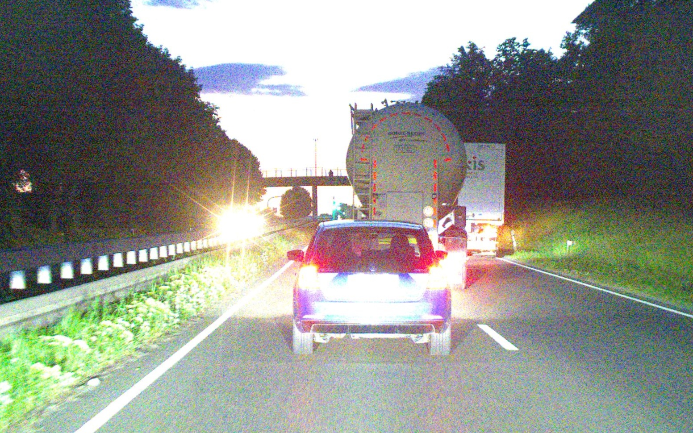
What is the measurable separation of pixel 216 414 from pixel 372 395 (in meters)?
1.62

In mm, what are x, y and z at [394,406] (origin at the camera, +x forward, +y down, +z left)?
(12114, 1496, -382)

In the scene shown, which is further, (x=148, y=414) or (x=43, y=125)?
(x=43, y=125)

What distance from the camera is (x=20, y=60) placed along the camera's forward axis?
66.6 m

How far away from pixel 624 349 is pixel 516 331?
8.30ft

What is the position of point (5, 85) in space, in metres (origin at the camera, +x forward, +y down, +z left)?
(66.67, -5.67, 14.82)

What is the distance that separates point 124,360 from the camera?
1495 centimetres

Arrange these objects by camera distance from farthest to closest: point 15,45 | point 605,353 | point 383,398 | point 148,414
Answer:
point 15,45, point 605,353, point 383,398, point 148,414

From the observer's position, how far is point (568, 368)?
15.2 meters

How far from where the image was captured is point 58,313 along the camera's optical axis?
14742 mm

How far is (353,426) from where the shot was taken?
11.0 meters

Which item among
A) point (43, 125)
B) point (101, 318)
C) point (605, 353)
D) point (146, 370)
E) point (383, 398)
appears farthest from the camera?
point (43, 125)

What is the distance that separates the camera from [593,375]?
1488cm

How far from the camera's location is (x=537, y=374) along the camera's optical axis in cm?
1471

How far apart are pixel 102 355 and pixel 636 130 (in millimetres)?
61752

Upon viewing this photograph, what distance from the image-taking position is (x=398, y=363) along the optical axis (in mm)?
15574

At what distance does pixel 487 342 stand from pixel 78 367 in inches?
262

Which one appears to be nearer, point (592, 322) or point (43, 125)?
point (592, 322)

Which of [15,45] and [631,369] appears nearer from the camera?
[631,369]

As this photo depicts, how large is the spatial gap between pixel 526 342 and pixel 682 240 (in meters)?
23.2

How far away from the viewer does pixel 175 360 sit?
1581cm

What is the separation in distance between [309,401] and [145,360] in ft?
12.1

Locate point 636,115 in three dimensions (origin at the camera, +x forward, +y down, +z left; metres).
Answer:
(71.68, -4.69, -13.61)
